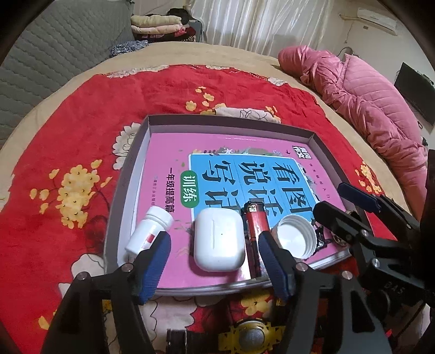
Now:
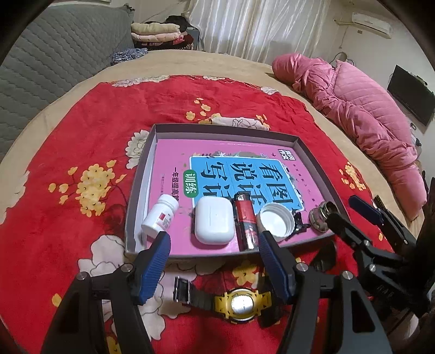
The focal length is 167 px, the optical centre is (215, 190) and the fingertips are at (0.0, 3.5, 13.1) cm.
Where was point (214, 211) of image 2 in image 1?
[218, 226]
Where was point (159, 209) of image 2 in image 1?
[147, 227]
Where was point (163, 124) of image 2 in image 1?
[159, 116]
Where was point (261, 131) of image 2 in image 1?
[272, 124]
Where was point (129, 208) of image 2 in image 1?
[109, 224]
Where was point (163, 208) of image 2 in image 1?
[152, 226]
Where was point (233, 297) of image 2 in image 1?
[240, 331]
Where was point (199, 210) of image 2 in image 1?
[199, 226]
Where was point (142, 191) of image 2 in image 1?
[129, 200]
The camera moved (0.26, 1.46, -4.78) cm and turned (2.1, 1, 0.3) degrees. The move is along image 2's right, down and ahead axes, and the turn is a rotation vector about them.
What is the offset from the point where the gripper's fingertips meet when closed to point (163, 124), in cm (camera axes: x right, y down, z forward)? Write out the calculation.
Match in image 1: (159, 116)
Lens distortion: too large to triangulate
Depth ~ 27.1 cm
Right of the camera ~ -9.2 cm
Down from the camera ~ -11.6 cm
Offset = (right, down, depth) - fingertips = (-9.2, -11.6, 27.1) - (0.0, 3.5, 13.1) = (-9.2, -15.1, 14.0) cm
Between the fingers? no
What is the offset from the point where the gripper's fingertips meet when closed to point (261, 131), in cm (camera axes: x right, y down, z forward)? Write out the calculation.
Match in image 1: (272, 124)
Lens distortion: too large to triangulate
Depth ~ 30.9 cm
Right of the camera ~ 9.0 cm
Down from the camera ~ -11.7 cm
Offset = (right, down, depth) - fingertips = (9.0, -11.7, 30.9) - (0.0, 3.5, 13.1) = (9.0, -15.2, 17.8) cm
Between the fingers? no
